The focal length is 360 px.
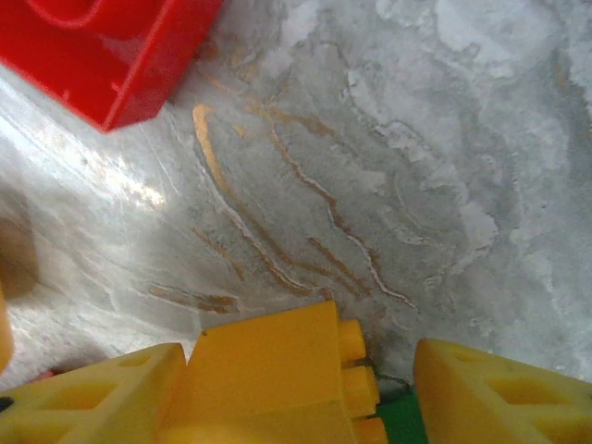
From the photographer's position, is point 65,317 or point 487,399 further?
point 65,317

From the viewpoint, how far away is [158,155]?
0.270 feet

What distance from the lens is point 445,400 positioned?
0.248ft

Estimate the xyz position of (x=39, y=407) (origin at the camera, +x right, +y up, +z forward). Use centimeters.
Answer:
(-4.5, -3.2, 6.2)

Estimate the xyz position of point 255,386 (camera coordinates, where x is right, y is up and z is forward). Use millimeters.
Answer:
(-9, -34, 75)

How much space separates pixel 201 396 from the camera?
79mm

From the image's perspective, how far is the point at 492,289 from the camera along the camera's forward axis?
92mm

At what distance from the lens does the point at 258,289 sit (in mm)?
95

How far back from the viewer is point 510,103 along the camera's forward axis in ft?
0.245

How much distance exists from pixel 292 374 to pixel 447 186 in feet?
0.176

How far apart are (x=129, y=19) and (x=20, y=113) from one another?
0.141 feet

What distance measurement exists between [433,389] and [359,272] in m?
0.031

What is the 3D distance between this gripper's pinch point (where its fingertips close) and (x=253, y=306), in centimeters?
1.8

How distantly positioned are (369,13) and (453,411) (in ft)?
0.264

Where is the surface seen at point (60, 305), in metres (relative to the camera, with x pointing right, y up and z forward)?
(-0.066, -0.023, 0.100)

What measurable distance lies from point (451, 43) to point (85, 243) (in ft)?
0.317

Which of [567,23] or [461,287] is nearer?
[567,23]

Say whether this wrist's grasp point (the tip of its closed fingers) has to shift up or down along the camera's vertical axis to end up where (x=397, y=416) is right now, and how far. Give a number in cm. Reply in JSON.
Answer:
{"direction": "down", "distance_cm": 1.8}

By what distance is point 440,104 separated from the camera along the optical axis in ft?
0.248

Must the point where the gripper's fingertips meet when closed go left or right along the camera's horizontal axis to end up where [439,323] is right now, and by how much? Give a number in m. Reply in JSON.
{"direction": "right", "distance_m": 0.037}

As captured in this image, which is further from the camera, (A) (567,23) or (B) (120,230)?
(B) (120,230)

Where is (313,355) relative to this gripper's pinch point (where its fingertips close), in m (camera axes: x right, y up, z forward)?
(0.002, 0.007, -0.015)

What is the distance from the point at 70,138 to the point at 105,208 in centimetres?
1.8

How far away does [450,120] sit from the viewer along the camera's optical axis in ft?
0.251

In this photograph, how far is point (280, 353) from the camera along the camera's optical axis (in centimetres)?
8.2
